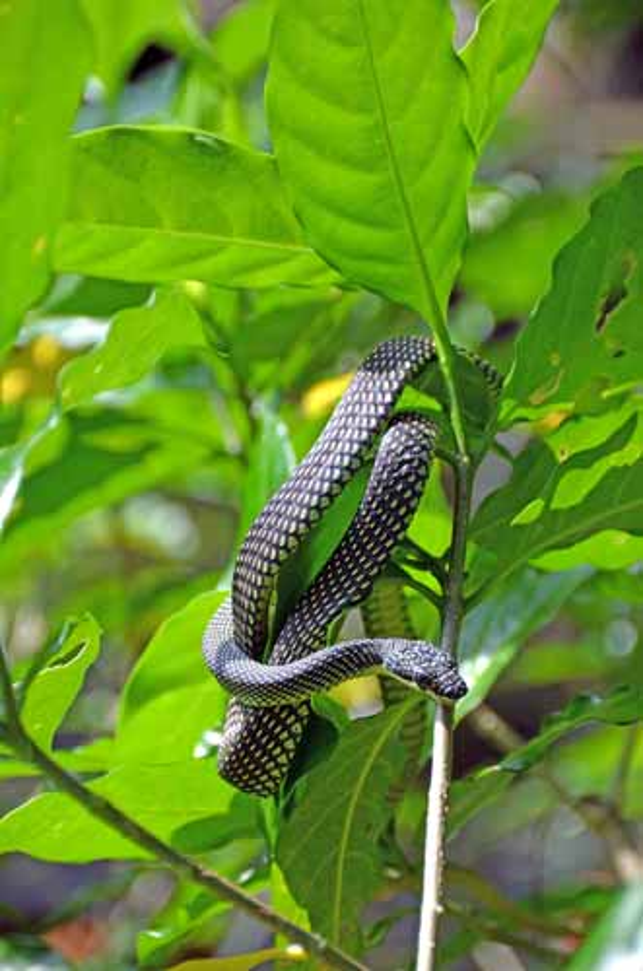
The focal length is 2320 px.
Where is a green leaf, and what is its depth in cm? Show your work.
Location: (181, 212)
Edge pixels: (74, 189), (335, 276)
Apparent size = √((335 − 74)² + (276 − 189)²) = 275 px
Real size ≈ 6.7 cm
Distance from the camera = focal length × real size ÷ apparent size = 2320 × 6.7 ÷ 275 = 56.5 cm
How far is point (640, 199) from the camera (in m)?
0.548
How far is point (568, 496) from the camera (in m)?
0.563
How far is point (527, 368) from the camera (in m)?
0.550
